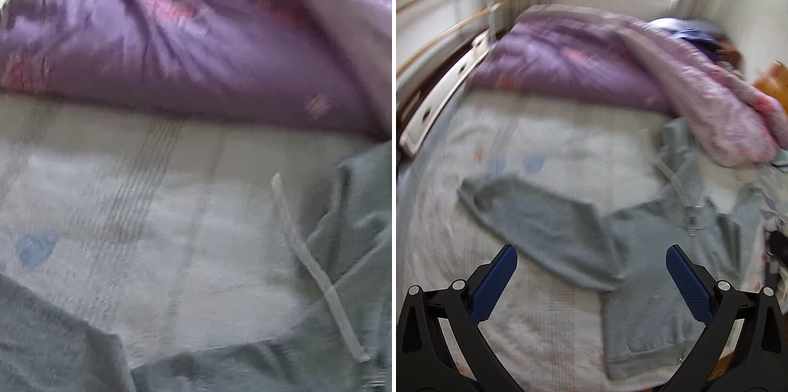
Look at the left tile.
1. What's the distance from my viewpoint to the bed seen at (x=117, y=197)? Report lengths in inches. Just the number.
25
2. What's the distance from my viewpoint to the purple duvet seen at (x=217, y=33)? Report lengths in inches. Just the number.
30
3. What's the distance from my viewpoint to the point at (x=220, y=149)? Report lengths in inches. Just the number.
27
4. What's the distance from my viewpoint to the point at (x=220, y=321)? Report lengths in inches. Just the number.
20
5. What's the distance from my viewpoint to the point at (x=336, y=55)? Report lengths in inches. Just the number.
28
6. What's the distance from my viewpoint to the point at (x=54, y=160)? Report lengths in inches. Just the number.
27
